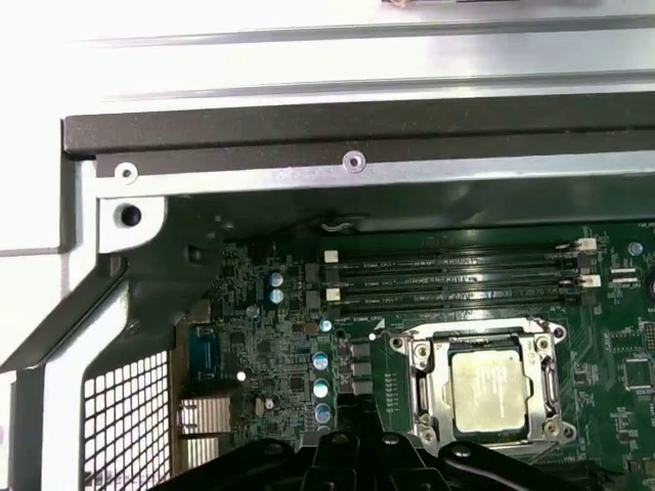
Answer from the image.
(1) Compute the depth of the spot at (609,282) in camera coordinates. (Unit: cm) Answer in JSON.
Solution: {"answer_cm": 23.8}
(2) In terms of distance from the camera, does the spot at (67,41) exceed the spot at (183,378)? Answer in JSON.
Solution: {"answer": true}
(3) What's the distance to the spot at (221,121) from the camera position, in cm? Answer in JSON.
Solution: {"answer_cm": 8.8}
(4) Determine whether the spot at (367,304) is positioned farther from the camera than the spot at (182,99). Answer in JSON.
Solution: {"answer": false}
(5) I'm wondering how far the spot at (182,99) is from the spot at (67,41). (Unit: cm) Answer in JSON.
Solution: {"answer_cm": 8.9}
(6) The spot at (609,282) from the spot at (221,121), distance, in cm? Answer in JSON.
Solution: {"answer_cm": 24.7}
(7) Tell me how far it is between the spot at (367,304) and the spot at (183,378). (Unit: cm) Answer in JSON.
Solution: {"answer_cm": 10.7}
